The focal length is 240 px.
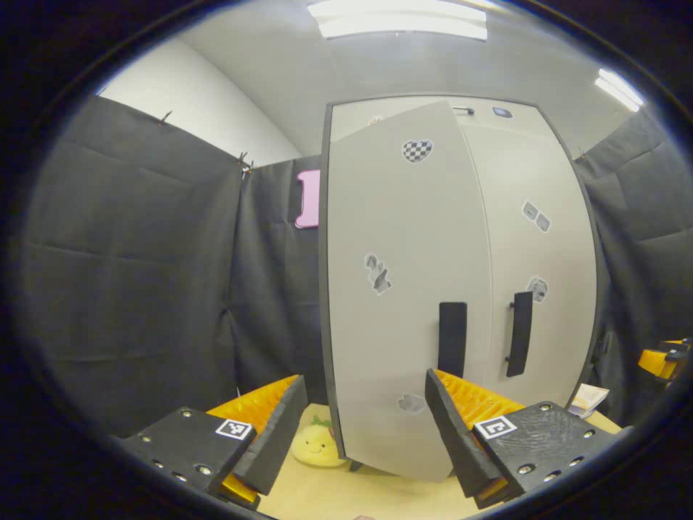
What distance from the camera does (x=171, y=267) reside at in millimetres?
822

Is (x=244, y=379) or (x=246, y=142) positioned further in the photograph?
(x=246, y=142)

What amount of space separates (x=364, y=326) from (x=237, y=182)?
1349mm

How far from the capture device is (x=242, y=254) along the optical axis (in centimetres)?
117.3

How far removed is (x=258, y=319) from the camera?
1.089 metres

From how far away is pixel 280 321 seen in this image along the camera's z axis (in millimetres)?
1075

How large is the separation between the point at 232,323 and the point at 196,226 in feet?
1.983

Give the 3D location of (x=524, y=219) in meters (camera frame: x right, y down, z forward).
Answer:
(0.307, -0.082, 0.307)

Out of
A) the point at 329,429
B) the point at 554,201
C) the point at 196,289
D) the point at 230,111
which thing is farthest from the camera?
the point at 230,111

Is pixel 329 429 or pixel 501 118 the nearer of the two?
pixel 501 118

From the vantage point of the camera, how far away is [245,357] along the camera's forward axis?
105.1cm

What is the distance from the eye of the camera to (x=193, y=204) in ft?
3.156

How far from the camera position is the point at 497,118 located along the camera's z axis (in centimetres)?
35.7

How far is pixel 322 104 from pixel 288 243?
2194 millimetres

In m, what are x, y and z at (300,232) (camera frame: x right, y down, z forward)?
(-0.234, -0.159, 1.145)

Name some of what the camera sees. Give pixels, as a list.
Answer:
- yellow plush toy (315,444)
- shoe cabinet (408,115)

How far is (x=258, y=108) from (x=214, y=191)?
1.909m

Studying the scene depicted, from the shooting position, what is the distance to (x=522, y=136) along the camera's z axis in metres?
0.321
